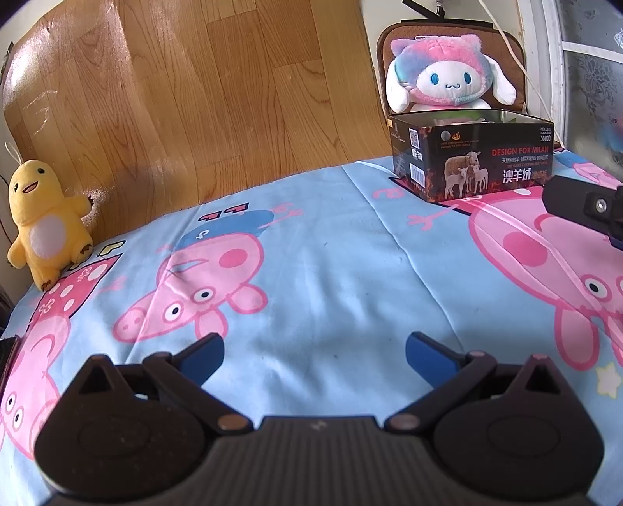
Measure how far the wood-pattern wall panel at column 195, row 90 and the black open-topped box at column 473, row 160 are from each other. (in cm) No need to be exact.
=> around 43 cm
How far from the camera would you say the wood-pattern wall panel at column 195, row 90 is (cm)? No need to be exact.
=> around 39 cm
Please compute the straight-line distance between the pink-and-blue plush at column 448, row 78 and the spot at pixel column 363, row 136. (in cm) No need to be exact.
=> around 19 cm
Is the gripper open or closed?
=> The gripper is open.
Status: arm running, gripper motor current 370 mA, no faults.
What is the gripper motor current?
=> 370 mA
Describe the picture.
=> A black gripper reaches over a blue cloth with pink cartoon pigs, with a yellow plush on the left and a dark box and a white plush in a pink-and-blue hood at the back right.
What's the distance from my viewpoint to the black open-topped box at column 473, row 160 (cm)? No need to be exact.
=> around 25 cm
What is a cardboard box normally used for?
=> It is normally used for holding, storing or carrying things.
